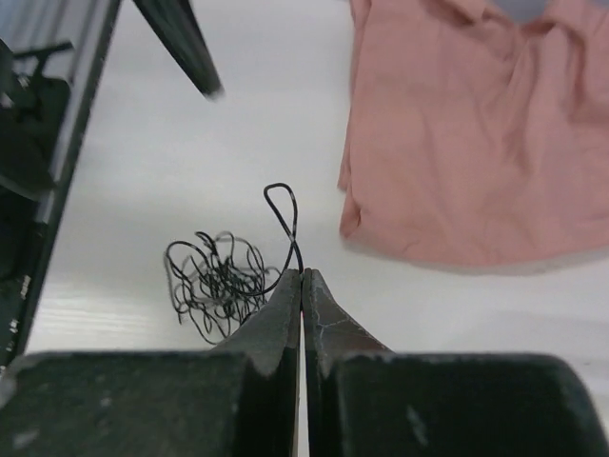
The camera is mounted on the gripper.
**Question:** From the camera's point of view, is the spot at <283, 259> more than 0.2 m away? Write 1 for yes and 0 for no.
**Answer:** 1

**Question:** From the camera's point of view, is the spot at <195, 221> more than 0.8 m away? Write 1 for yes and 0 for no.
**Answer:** 0

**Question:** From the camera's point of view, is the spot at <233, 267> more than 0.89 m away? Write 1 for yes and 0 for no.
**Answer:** 0

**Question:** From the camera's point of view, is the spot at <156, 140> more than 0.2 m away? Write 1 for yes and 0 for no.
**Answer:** 1

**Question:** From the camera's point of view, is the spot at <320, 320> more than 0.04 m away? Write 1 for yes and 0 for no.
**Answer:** 1

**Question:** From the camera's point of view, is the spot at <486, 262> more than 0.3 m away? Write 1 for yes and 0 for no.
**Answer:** 1

